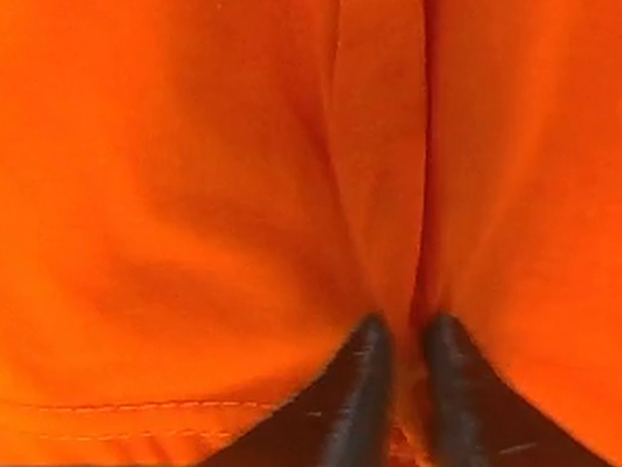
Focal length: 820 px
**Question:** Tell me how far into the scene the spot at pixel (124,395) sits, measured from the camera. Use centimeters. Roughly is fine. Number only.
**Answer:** 16

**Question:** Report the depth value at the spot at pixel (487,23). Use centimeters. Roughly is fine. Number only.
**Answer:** 13

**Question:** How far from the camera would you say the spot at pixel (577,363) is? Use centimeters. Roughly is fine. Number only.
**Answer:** 15

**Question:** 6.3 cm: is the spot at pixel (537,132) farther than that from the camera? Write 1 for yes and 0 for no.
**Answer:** 1

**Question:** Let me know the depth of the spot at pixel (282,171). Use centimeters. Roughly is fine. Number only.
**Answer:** 14

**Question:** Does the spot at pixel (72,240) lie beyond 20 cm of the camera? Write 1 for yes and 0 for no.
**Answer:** 0

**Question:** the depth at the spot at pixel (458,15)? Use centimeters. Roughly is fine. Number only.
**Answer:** 13

